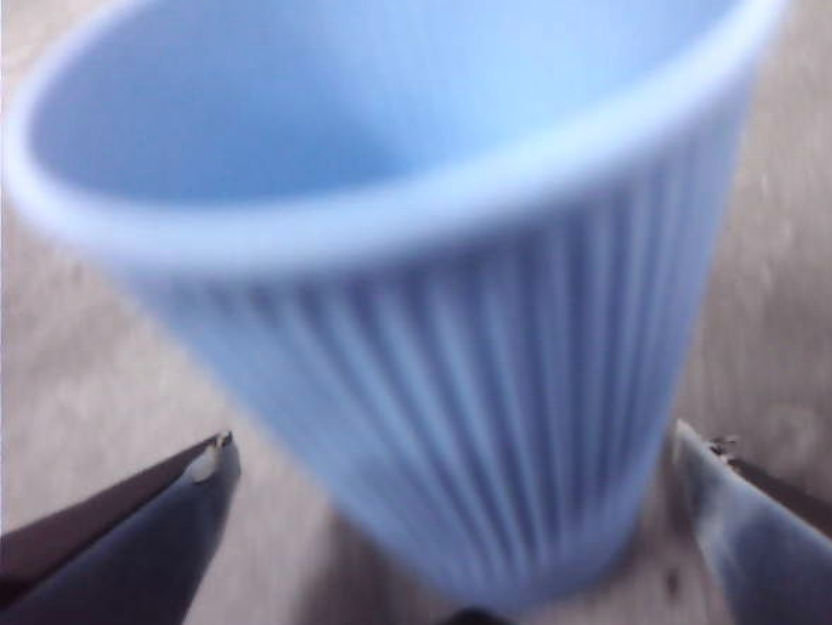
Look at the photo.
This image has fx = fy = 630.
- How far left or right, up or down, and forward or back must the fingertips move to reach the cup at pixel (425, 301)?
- left 0.3 cm / up 5.6 cm / back 6.6 cm
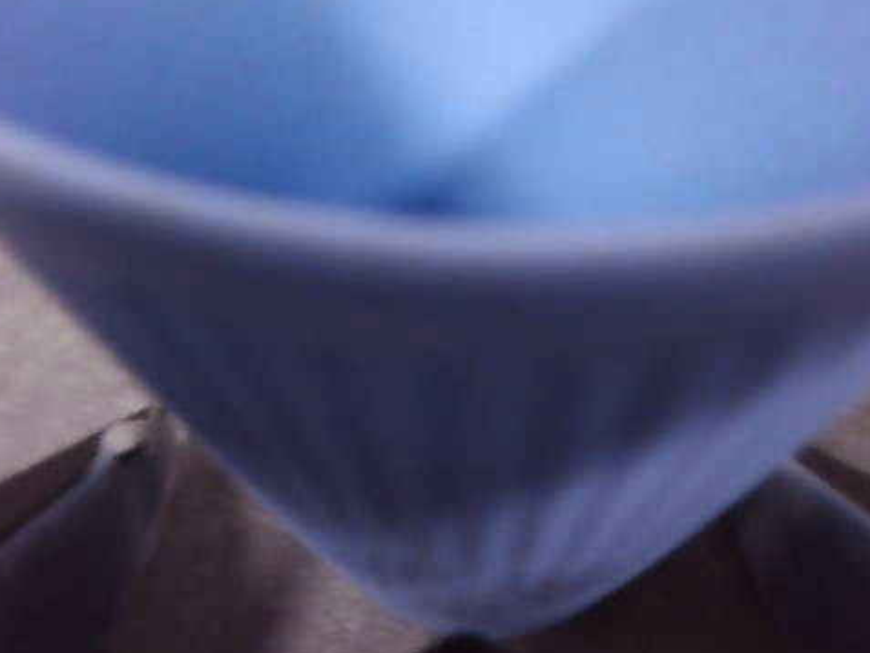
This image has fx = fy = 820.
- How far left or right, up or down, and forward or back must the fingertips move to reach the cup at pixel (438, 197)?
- left 0.2 cm / up 3.1 cm / forward 2.7 cm
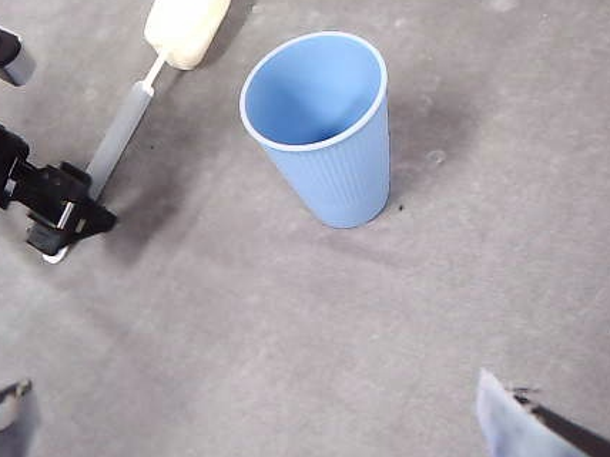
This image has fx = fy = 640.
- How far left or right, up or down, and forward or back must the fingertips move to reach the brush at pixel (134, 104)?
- left 10.6 cm / up 1.1 cm / forward 42.8 cm
